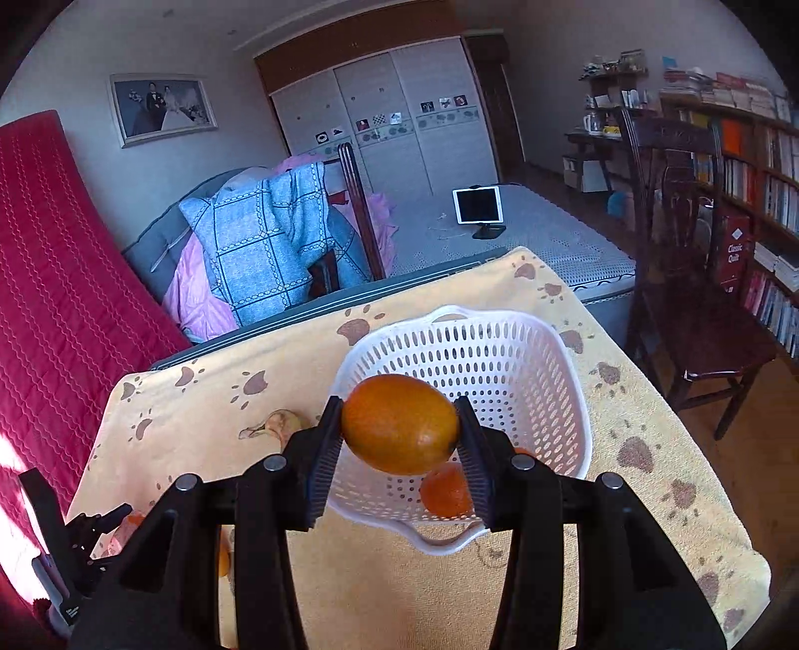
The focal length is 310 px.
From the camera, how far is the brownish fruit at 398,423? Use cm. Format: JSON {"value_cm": 10.3}
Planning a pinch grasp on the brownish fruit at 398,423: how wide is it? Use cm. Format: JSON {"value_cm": 4.3}
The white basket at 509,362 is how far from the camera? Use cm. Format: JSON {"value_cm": 24.9}
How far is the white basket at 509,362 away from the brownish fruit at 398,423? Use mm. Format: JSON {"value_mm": 175}
